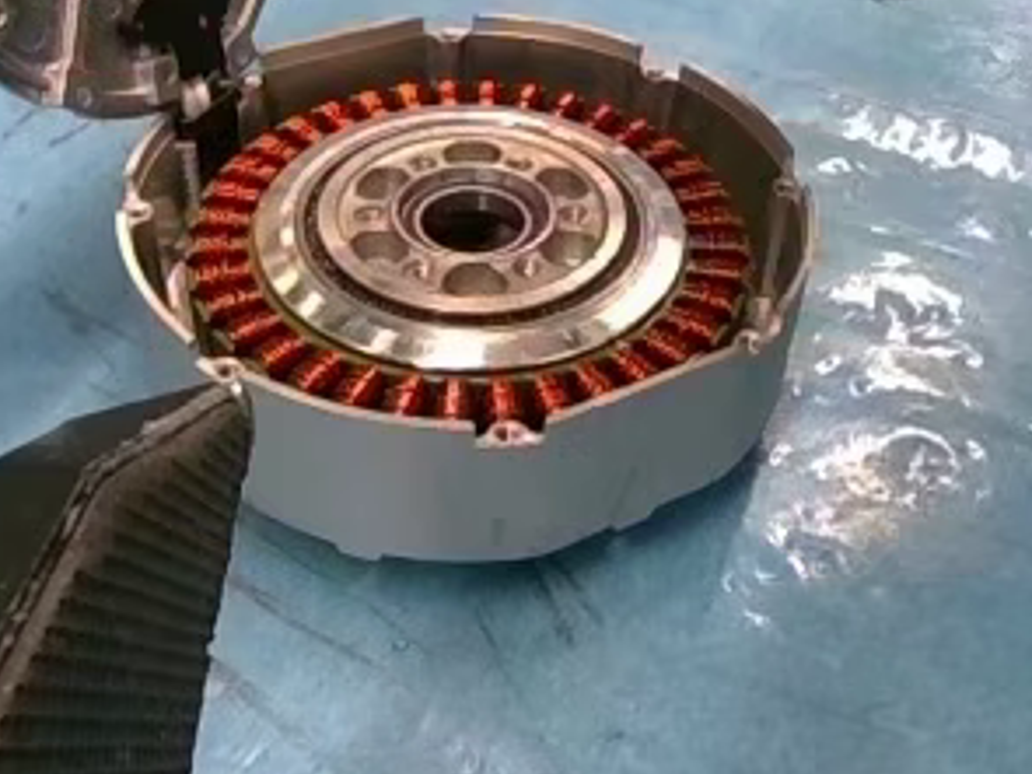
width of the round copper-wound motor housing at column 495, row 260 in scene: 85 millimetres
